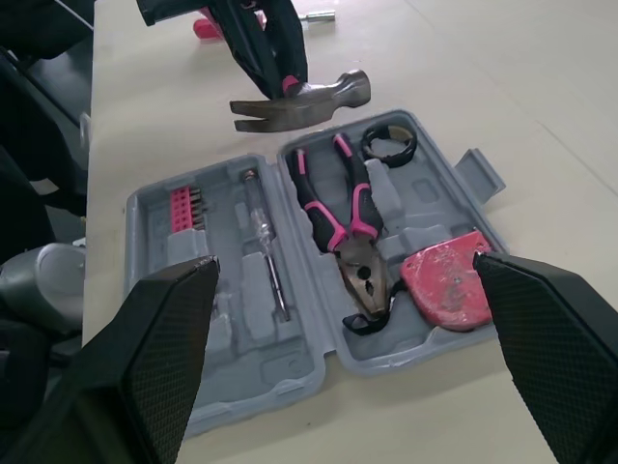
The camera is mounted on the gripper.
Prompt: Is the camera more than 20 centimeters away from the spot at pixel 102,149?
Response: Yes

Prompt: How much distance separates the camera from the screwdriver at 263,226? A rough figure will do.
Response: It's 27 centimeters away.

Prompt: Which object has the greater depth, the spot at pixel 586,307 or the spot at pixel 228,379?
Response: The spot at pixel 228,379 is deeper.

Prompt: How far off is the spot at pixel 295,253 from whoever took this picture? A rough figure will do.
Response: Estimated at 25 centimeters.

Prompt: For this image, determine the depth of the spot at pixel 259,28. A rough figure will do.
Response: 20 centimeters, roughly.

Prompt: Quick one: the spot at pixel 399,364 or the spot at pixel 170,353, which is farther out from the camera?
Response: My answer is the spot at pixel 399,364.

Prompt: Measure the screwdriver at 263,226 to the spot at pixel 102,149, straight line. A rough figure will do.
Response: 22 centimeters

